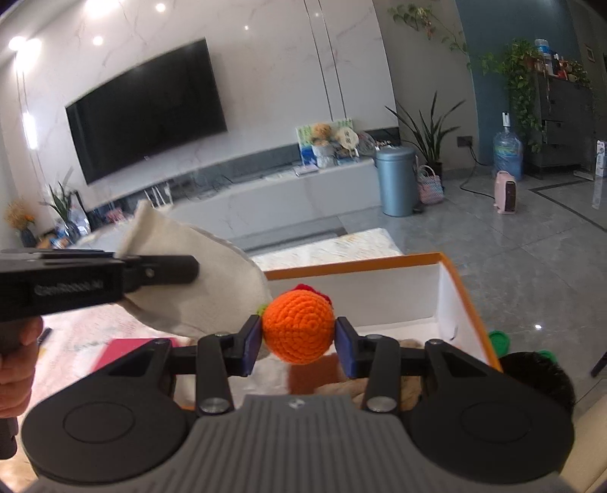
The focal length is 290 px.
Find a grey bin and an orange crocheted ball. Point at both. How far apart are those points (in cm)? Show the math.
Grey bin: at (395, 163), depth ≈ 145.2 cm
Orange crocheted ball: at (298, 322), depth ≈ 12.2 cm
Offset across the image ≈ 74.9 cm
Depth offset = 145.2 - 12.2 = 133.0 cm
Distance = sqrt(offset across the image^2 + depth offset^2) = sqrt(74.9^2 + 133.0^2) = 152.6 cm
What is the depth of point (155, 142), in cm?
157.3
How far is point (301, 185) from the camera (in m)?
1.678
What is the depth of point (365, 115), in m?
1.717
